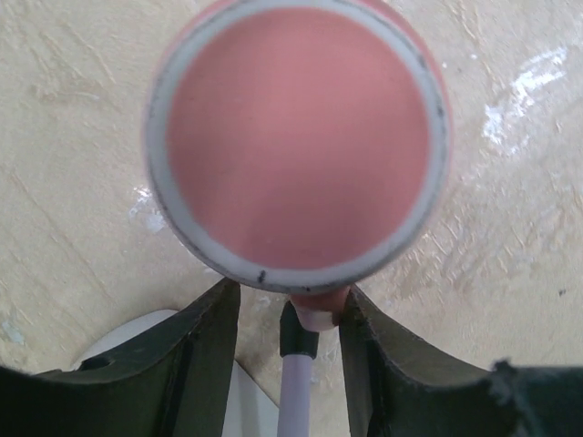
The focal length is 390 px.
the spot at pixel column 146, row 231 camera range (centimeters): 19.0
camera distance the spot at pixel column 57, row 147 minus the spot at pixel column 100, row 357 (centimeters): 10.2
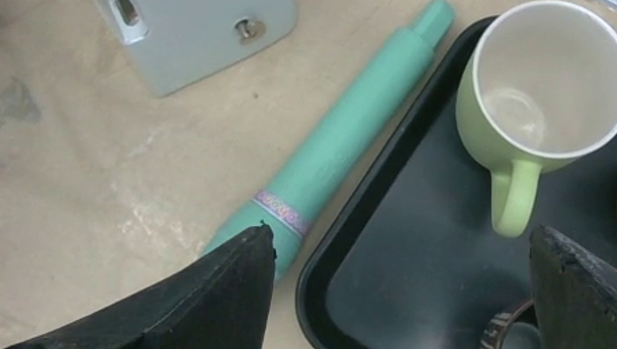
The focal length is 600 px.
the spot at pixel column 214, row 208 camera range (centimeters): 38.2
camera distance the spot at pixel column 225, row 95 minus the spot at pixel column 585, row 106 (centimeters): 8.2
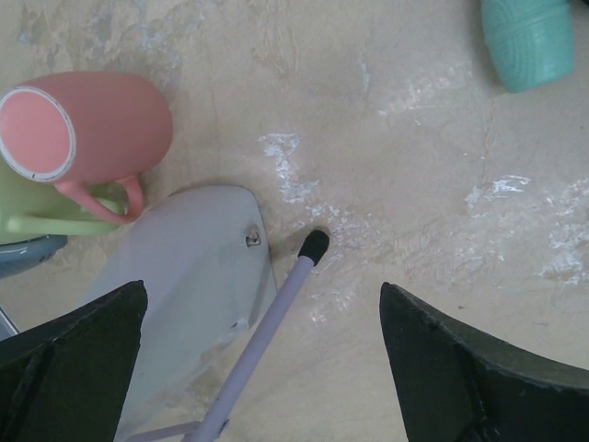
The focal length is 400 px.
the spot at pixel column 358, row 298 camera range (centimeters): 34.1
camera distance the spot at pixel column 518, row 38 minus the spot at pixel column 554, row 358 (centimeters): -9.5
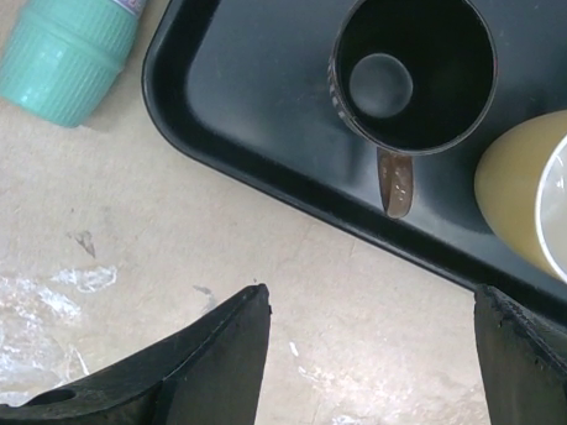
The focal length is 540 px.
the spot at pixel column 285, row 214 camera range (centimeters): 30.2
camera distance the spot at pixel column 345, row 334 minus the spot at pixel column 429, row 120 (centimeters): 6.5
